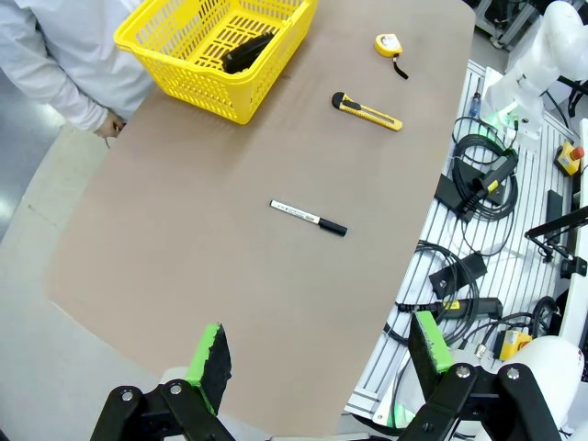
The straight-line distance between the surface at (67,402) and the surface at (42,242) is 81.5cm.
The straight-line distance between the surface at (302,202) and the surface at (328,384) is 31.0cm.
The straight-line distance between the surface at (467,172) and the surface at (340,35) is 45.4cm.
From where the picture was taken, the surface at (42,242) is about 135.8cm away.
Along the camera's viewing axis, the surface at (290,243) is 55.0cm out.
